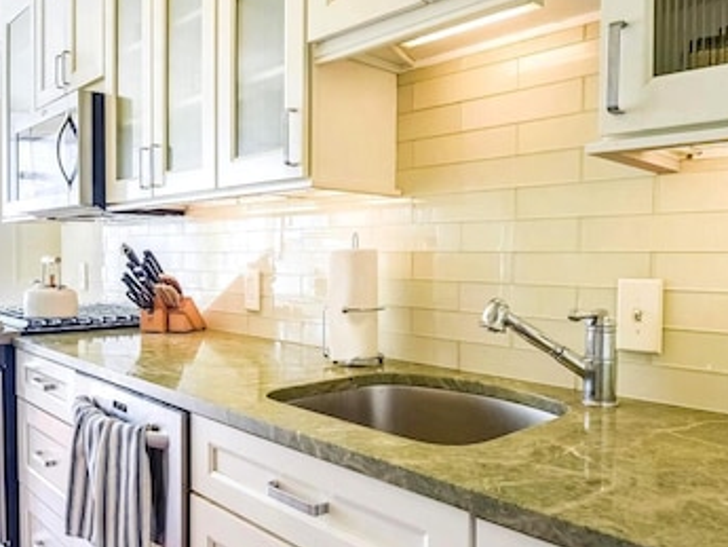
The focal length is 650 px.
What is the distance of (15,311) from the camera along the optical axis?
2582 millimetres

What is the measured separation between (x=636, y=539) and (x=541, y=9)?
99 cm

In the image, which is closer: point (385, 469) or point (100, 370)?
point (385, 469)

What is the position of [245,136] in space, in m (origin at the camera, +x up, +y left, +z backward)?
(0.37, 0.32, -1.73)

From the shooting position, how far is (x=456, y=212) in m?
1.61

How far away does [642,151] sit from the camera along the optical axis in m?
1.04

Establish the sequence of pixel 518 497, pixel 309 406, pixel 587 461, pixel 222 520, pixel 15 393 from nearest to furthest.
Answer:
pixel 518 497 → pixel 587 461 → pixel 222 520 → pixel 309 406 → pixel 15 393

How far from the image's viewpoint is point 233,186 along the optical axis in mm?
1741

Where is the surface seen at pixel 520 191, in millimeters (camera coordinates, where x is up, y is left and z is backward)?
(183, -345, -1487)

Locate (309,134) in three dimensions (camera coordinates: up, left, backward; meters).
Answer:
(0.33, 0.13, -1.52)

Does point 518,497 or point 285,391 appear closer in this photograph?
point 518,497

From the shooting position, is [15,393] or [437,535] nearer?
[437,535]

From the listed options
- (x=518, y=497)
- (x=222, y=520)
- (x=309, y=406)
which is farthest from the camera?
(x=309, y=406)

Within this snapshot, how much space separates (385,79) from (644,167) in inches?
29.0

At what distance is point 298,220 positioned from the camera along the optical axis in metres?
2.03

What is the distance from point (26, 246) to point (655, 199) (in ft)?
14.4

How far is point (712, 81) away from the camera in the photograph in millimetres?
941

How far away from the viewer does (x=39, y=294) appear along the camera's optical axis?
7.67 feet

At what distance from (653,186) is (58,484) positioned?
1.73 metres

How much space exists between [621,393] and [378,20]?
2.98 ft

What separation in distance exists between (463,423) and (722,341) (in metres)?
0.54

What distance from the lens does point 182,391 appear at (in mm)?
1308

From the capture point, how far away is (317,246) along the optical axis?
6.47 ft
